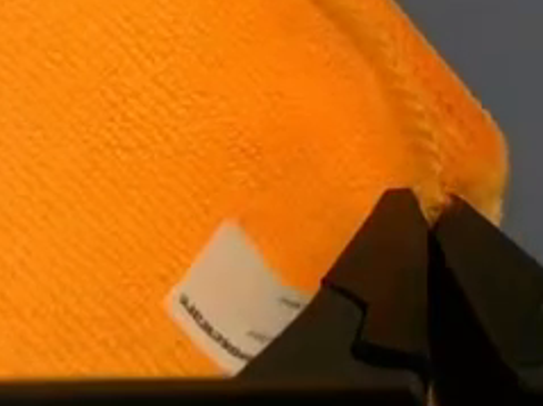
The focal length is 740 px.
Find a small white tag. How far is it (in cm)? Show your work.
Pixel: (228, 300)
Edge pixels: (191, 337), (265, 263)
Size in the image = √((265 − 191)² + (337 − 263)²) = 105 px
Physical size ≈ 1.7 cm
Distance from the camera = focal length × physical size / size in the image = 740 × 1.7 / 105 = 12.0 cm
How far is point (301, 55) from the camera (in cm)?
12.5
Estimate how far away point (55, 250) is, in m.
0.121
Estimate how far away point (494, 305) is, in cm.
7.0
